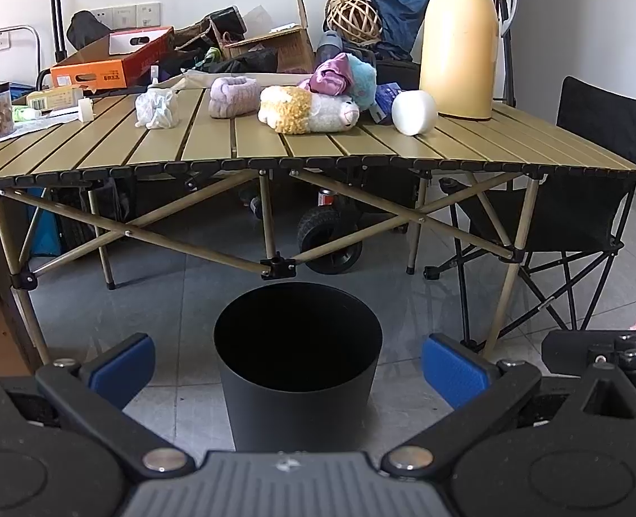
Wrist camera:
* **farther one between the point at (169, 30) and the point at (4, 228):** the point at (169, 30)
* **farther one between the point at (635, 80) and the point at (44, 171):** the point at (635, 80)
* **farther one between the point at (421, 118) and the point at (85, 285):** the point at (85, 285)
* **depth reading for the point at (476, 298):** 108.4 cm
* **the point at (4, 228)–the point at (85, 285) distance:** 60.6 cm
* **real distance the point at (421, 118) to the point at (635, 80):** 228.6 cm
